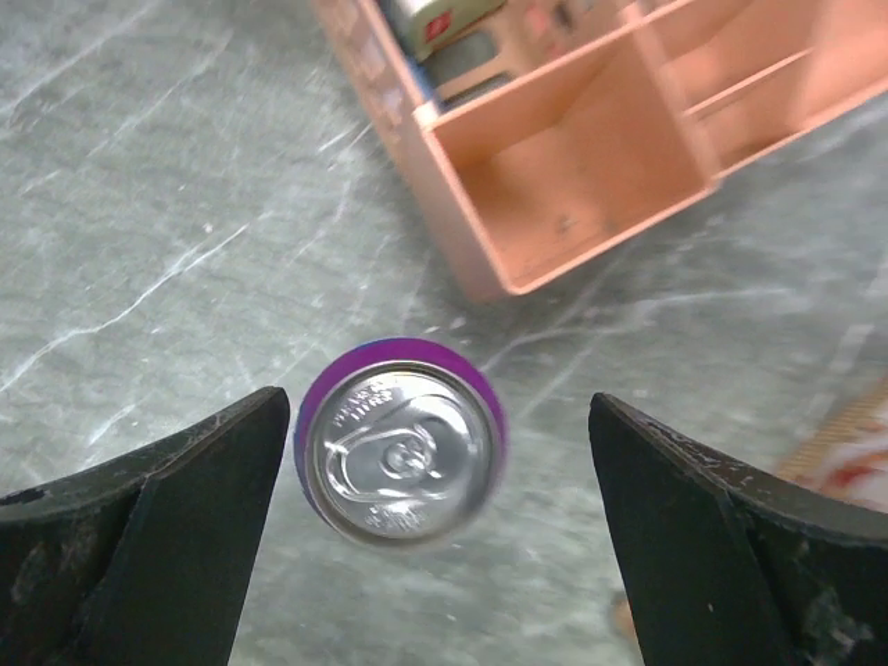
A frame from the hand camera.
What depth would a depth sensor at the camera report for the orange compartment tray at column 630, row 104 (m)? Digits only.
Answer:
0.21
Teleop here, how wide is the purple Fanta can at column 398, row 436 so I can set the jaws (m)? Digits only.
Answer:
0.06
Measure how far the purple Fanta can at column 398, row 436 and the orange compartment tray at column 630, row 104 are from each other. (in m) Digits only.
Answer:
0.15
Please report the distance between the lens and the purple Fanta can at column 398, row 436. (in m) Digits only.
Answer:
0.15
